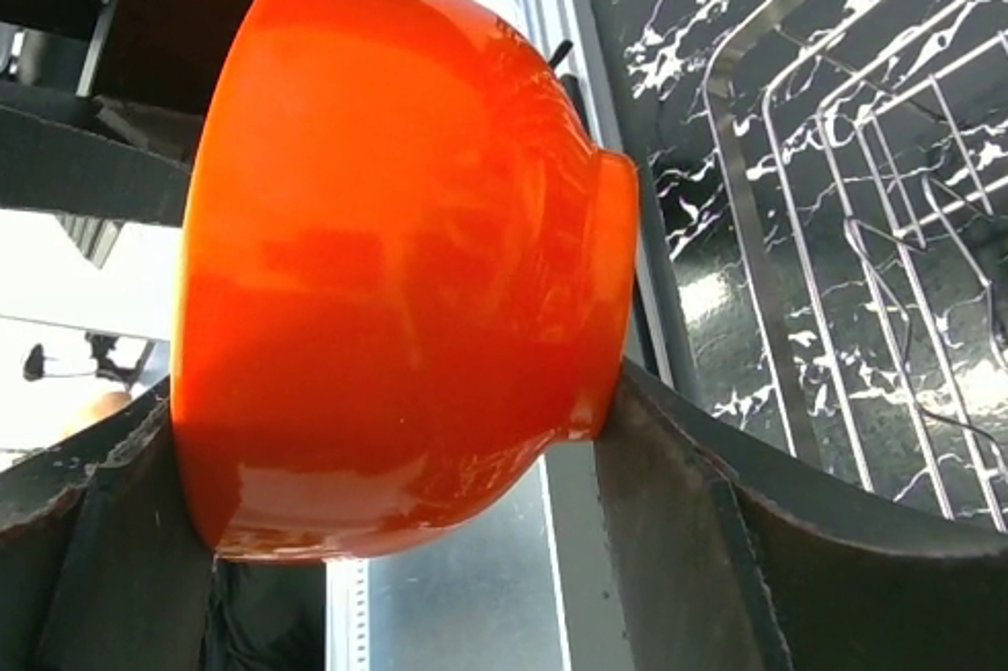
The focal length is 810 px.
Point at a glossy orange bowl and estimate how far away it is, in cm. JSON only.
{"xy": [409, 224], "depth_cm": 10.3}
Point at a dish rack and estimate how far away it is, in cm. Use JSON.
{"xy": [898, 177], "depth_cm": 39.4}
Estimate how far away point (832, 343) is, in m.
0.409
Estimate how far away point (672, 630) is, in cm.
9.8
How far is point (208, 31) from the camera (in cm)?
16.6
